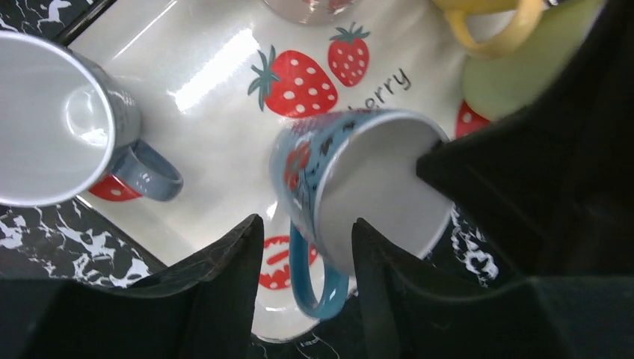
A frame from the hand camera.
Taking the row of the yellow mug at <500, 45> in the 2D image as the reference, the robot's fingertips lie below it.
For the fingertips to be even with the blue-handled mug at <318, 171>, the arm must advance 0.3 inches.
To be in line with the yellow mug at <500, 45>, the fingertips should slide 4.0 inches to the right.
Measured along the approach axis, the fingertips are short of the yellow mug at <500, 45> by 3.1 inches.
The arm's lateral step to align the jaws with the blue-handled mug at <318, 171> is 0.2 inches to the right.
